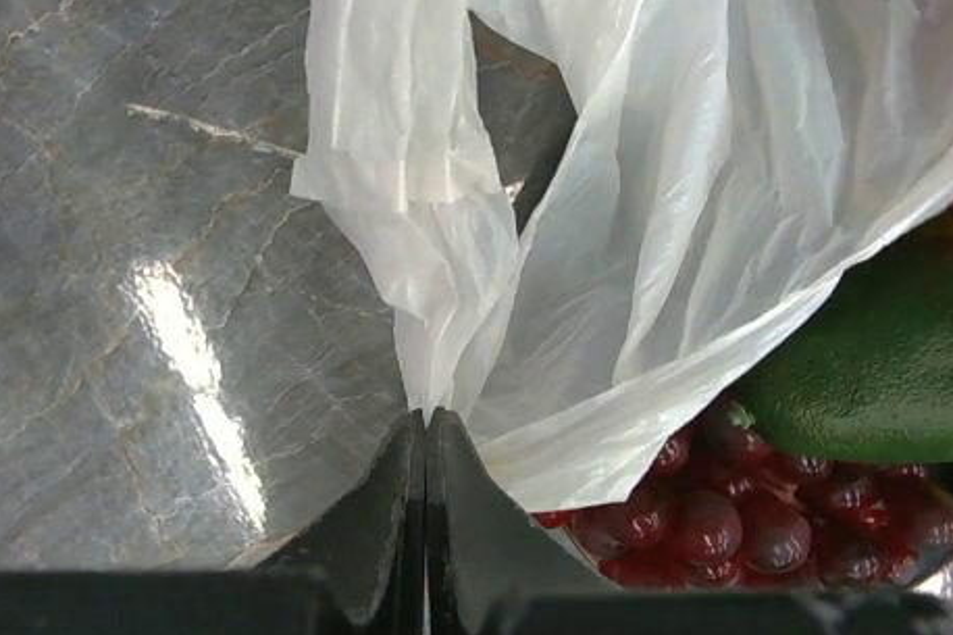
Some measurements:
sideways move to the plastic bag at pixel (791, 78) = right 3.3 inches
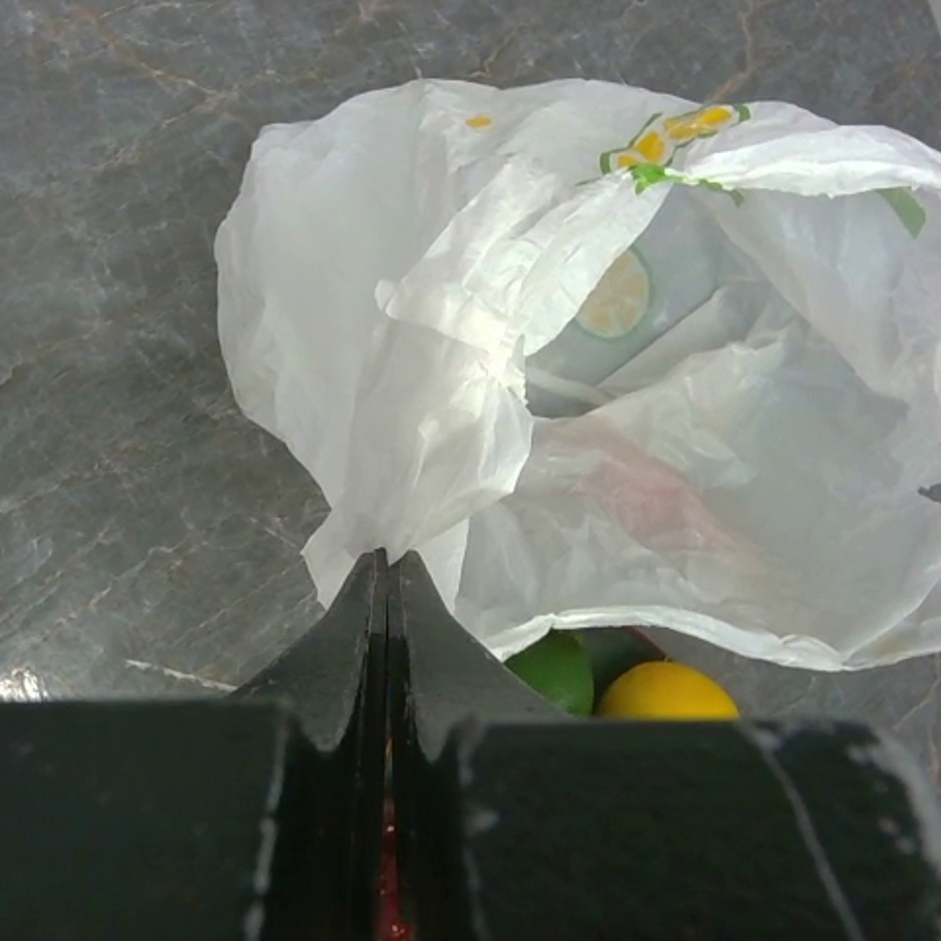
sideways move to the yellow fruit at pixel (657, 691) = right 5.4 inches
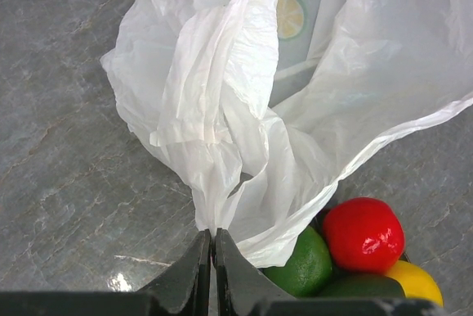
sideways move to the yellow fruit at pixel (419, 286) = right 7.7 inches
